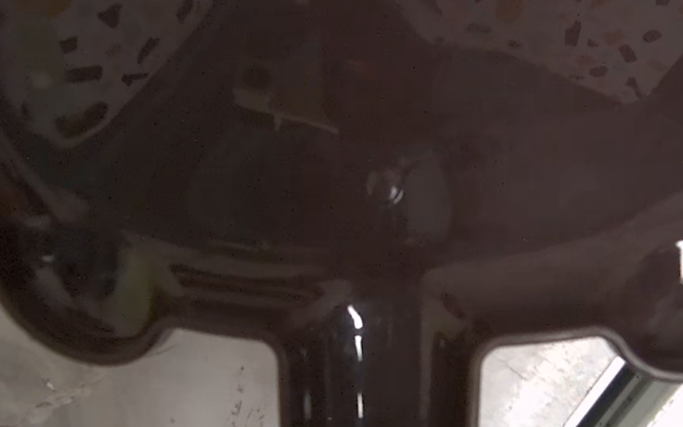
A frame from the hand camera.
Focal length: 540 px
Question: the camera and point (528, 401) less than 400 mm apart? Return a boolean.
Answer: true

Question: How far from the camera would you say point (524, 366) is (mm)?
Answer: Estimated at 149 mm.

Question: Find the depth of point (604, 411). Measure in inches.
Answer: It's 5.9 in away.

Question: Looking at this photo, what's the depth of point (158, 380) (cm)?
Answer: It's about 18.1 cm away.

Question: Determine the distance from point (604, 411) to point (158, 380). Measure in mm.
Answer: Straight line: 144 mm.

